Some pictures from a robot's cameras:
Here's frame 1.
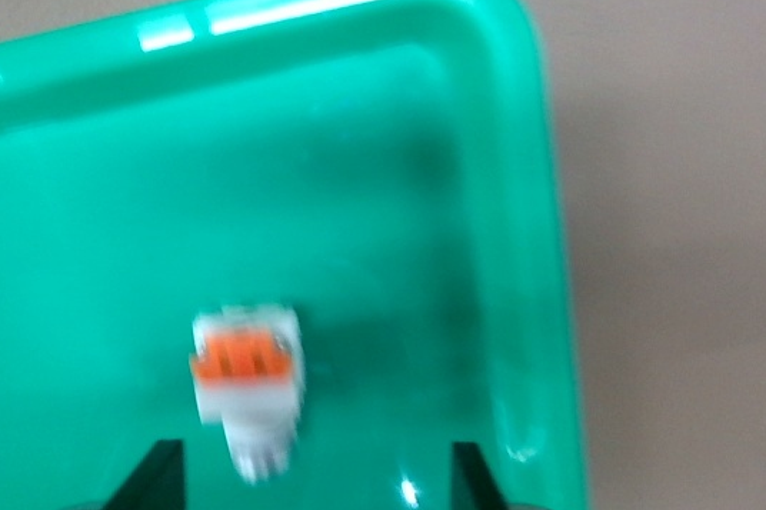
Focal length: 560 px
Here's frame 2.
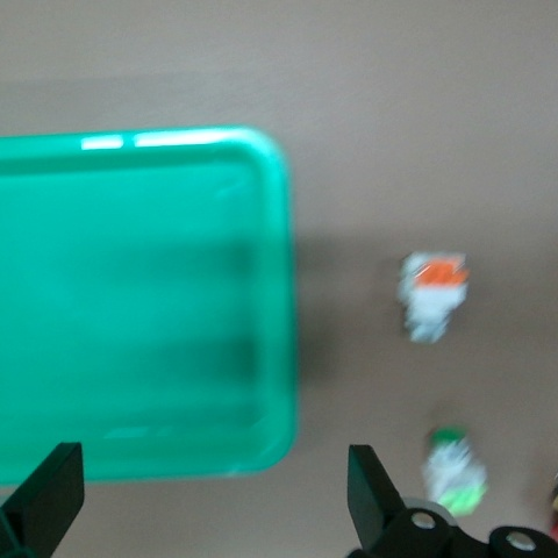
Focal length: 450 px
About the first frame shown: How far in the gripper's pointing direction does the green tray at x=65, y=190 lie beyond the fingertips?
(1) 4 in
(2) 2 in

(2)

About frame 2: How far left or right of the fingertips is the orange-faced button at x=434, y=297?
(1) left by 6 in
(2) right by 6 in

(2)

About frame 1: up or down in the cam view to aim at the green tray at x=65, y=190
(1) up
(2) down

(1)

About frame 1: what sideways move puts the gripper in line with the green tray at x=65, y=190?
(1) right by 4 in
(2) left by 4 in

(2)

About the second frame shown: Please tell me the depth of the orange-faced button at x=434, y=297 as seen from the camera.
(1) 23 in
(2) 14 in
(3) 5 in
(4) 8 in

(2)

